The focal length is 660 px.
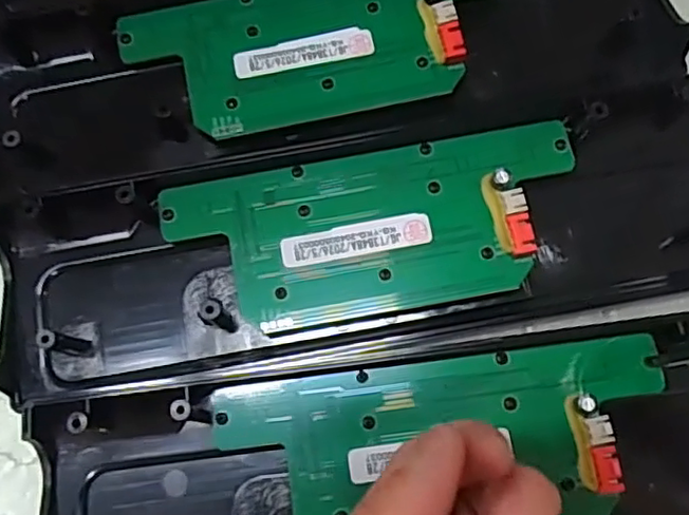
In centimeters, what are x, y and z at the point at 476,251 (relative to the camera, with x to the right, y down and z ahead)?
(4.3, -0.2, 21.5)

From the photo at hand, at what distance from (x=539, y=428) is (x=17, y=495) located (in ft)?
0.543

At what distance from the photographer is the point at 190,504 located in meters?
0.204

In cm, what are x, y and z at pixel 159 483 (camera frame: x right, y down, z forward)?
(-5.8, 7.1, 20.6)

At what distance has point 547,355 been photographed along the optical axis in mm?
206

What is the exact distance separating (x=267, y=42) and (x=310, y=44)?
0.015 meters

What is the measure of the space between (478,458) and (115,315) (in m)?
0.129

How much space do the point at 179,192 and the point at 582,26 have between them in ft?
0.516

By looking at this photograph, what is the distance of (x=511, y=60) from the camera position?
9.36 inches

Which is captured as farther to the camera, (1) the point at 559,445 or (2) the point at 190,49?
(2) the point at 190,49

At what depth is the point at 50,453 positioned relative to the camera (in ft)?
0.666

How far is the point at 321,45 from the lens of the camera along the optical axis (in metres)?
0.233

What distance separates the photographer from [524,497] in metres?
0.152

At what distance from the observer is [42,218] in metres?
0.221

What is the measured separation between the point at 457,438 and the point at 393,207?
0.088 meters

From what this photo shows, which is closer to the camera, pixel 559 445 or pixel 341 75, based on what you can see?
pixel 559 445

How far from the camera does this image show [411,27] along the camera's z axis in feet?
0.767

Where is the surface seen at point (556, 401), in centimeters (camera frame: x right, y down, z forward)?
(6.5, 4.4, 20.2)

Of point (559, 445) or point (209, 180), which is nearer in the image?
point (559, 445)

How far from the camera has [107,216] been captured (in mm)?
227

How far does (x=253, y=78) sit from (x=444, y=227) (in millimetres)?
85
